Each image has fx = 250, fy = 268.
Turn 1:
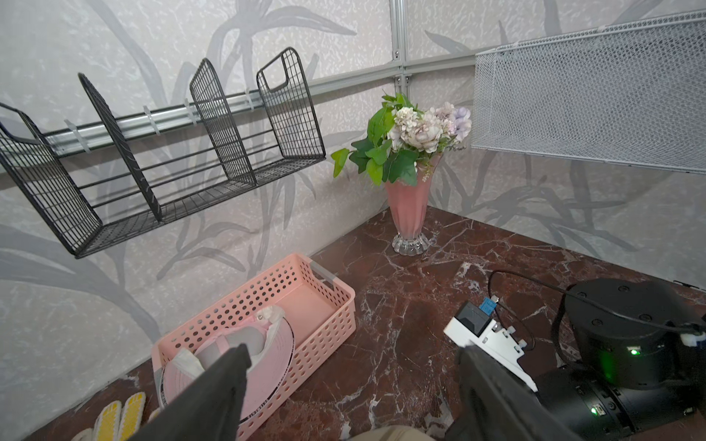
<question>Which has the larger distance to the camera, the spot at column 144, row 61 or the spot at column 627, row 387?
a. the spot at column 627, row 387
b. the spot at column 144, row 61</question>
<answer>b. the spot at column 144, row 61</answer>
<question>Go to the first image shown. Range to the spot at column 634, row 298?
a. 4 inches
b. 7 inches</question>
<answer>b. 7 inches</answer>
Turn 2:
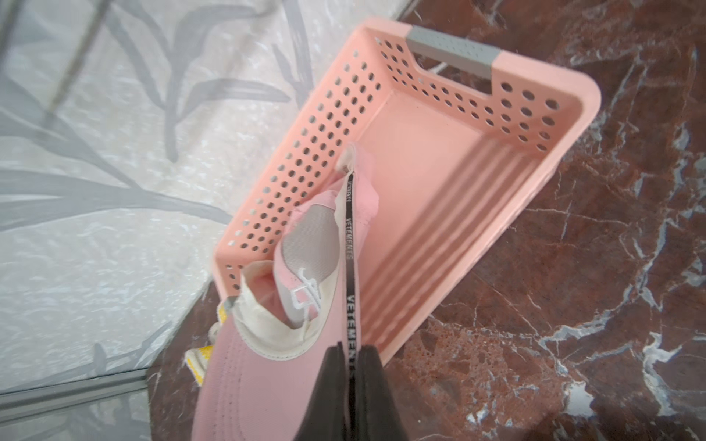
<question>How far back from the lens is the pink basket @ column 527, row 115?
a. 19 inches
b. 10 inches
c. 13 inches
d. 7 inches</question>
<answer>d. 7 inches</answer>
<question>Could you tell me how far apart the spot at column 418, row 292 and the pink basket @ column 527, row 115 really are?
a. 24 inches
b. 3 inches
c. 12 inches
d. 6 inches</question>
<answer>d. 6 inches</answer>
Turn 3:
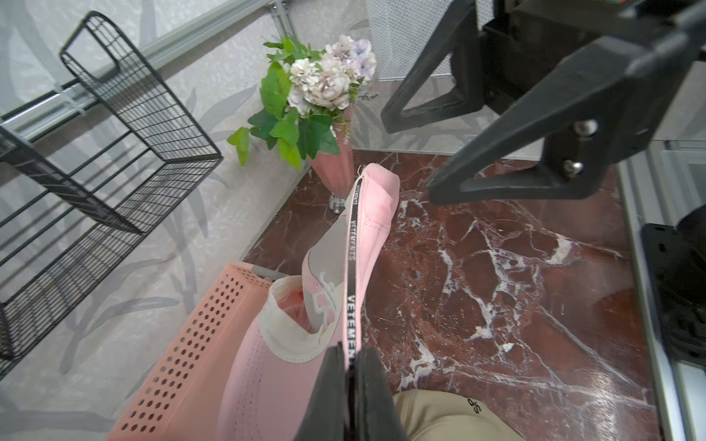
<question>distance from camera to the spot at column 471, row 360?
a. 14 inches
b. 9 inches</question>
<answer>a. 14 inches</answer>
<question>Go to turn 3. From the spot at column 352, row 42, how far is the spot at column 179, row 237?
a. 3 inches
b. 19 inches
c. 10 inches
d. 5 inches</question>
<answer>b. 19 inches</answer>
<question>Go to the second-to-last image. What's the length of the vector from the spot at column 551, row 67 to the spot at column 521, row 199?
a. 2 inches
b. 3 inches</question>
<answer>b. 3 inches</answer>
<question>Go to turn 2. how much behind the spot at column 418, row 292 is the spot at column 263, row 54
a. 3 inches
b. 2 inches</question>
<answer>a. 3 inches</answer>
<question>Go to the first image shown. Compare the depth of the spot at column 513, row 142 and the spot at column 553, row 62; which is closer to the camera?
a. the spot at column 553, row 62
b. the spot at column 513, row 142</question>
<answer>a. the spot at column 553, row 62</answer>
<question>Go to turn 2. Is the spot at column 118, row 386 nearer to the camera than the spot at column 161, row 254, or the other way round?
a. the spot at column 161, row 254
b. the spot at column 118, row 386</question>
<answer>a. the spot at column 161, row 254</answer>
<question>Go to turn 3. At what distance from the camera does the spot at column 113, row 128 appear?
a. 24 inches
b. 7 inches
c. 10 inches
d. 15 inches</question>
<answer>d. 15 inches</answer>
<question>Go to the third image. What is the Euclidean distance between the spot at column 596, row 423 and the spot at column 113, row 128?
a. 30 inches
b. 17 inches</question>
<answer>a. 30 inches</answer>
